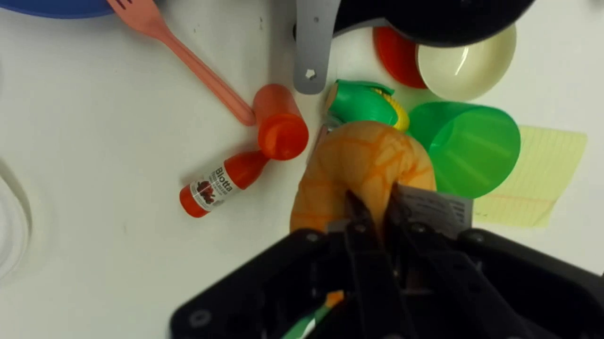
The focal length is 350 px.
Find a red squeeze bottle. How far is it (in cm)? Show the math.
Location: (225, 180)
Edge pixels: (215, 167), (233, 194)
Span in the image = sqrt((233 - 215)^2 + (194 - 167)^2) = 32 px
Actual span ≈ 2.9 cm
Distance from the camera = focal length * actual span / span in the image = 350 * 2.9 / 32 = 31.7 cm
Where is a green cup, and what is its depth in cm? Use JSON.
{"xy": [466, 133], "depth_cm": 28.6}
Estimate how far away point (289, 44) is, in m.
0.295
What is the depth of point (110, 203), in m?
0.335
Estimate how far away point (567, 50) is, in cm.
32.8
